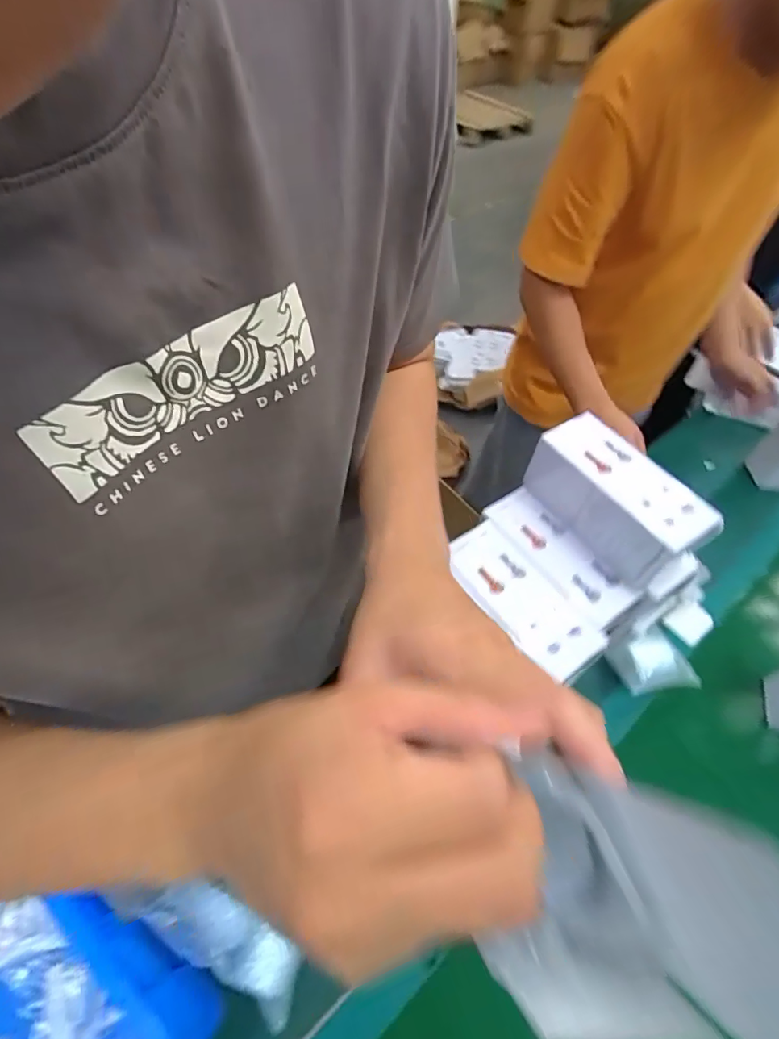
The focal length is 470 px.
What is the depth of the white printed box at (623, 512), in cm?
46.5
